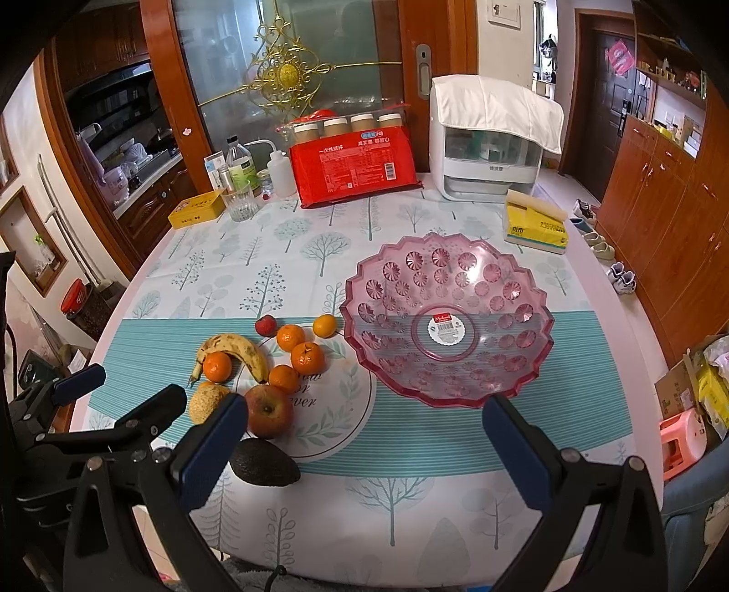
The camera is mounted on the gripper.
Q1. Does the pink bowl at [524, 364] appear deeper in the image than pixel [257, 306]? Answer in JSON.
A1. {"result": false}

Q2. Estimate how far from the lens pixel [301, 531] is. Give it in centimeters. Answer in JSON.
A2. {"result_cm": 23.9}

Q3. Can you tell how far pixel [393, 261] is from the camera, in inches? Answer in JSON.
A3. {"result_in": 16.1}

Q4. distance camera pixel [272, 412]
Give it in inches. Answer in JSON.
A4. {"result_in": 11.3}

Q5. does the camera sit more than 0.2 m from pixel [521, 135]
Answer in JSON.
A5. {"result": true}

